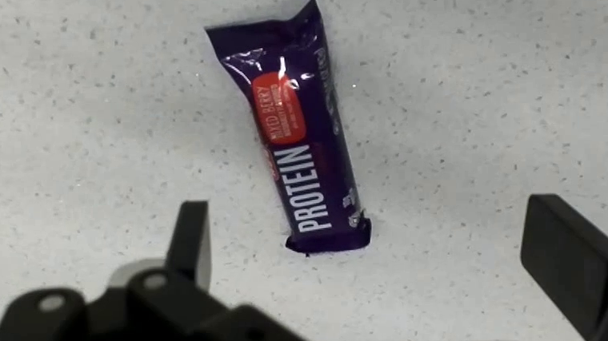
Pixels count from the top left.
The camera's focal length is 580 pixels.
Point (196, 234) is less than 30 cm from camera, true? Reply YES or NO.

YES

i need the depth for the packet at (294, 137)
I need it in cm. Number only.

27.1

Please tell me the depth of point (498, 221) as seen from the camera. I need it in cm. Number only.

33.9

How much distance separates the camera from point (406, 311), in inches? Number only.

15.2

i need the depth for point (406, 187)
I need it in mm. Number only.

319

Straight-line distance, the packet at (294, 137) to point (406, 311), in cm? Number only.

17.0

